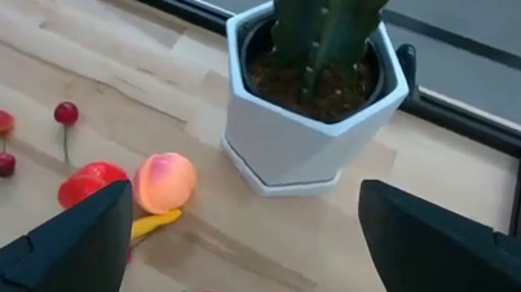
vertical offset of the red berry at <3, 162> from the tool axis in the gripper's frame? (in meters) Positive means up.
-0.119
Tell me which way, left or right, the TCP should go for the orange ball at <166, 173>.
left
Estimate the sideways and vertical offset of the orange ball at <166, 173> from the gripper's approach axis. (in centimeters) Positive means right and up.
(-5.7, -11.7)
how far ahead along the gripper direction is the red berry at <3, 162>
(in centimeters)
26.6
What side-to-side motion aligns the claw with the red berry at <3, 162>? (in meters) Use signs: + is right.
-0.216
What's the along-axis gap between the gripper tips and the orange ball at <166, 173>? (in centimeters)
23.9
